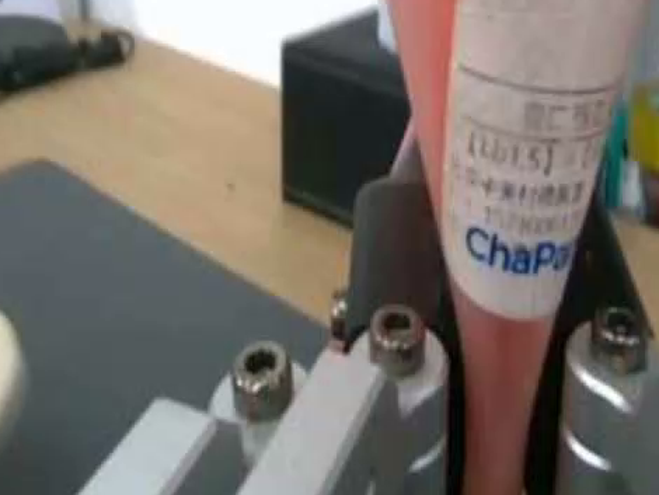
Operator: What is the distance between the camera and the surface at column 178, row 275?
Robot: 0.449 m.
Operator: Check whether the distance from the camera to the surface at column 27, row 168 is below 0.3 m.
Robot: No.
